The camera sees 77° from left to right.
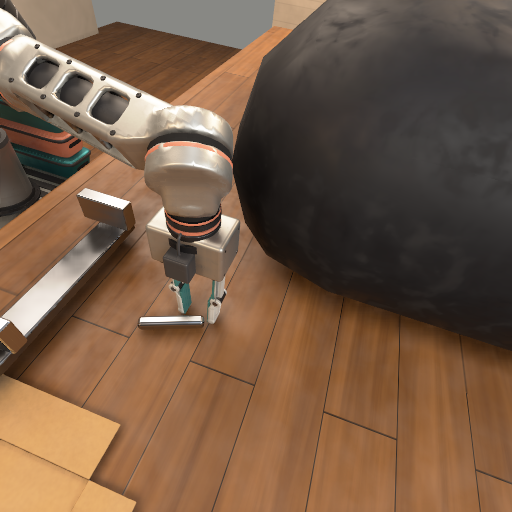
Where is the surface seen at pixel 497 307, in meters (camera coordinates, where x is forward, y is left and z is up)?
(0.341, -0.257, -0.055)

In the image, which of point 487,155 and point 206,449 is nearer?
point 487,155

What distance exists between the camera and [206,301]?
538 mm

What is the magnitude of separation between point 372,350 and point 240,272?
0.257 meters

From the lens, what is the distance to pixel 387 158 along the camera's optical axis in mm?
293

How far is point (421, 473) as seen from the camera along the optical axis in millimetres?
401

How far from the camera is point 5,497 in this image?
0.342m

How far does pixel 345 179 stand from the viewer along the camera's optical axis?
0.320 metres

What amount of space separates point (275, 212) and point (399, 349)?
0.320 meters

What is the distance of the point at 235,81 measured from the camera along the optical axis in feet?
3.925

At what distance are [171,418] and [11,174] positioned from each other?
983 millimetres

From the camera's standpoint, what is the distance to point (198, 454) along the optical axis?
390 millimetres

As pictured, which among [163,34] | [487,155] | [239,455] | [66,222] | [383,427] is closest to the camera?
[487,155]

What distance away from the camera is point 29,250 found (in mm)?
572

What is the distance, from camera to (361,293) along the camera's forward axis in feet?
1.375

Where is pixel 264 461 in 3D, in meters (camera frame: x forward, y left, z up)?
(0.392, -0.010, -0.252)

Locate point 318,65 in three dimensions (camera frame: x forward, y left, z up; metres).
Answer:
(0.318, -0.062, 0.189)

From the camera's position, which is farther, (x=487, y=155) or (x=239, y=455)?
(x=239, y=455)

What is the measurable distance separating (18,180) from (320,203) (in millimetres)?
1084

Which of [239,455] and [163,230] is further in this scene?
[239,455]

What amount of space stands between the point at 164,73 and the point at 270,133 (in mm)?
3669

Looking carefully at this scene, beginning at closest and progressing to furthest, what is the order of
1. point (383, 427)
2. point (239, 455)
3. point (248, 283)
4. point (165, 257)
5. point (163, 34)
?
point (165, 257), point (239, 455), point (383, 427), point (248, 283), point (163, 34)

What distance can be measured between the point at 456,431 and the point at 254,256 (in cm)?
40.8
